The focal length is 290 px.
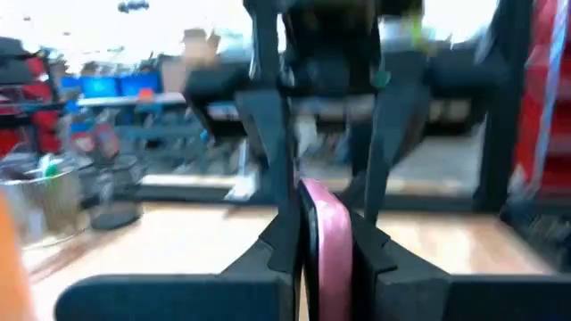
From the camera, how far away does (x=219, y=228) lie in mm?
470

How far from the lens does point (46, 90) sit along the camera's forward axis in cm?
260.6

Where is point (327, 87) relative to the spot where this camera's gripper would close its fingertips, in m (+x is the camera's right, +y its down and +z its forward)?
(0.015, -0.067, 0.074)

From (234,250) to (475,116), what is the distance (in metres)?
0.333

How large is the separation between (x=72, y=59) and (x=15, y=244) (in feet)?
14.176

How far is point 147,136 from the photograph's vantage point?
305.4 centimetres

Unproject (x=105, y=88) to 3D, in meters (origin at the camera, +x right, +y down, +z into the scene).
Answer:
(-1.885, -0.771, 2.959)

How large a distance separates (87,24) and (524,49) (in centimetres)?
439.3

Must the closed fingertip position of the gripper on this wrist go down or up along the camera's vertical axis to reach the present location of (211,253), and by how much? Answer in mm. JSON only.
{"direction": "down", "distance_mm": 105}

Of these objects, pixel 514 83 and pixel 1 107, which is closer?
pixel 514 83

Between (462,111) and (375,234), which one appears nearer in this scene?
(375,234)

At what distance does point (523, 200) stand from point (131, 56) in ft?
13.396

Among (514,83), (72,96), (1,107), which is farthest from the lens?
(72,96)

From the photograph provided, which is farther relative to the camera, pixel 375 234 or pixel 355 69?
pixel 355 69

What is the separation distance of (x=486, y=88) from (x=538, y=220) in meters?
0.421

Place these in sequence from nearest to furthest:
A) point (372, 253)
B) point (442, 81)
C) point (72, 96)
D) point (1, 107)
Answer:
point (372, 253)
point (442, 81)
point (1, 107)
point (72, 96)

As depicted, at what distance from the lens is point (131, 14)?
3495 mm

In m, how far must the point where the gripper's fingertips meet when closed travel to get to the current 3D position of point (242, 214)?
0.433

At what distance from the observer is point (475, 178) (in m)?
0.488

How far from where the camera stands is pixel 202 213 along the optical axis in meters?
0.538

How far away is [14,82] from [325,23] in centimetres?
327.3

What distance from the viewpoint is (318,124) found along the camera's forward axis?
0.200 meters

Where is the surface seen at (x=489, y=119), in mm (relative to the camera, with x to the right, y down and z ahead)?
(315, -69, 448)

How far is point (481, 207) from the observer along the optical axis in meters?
0.479

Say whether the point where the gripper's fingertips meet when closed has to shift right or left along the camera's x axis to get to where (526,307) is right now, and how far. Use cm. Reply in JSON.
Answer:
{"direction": "right", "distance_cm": 2.0}

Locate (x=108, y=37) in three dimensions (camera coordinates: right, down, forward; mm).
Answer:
(-2209, -1554, 3515)

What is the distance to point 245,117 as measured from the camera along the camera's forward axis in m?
0.181
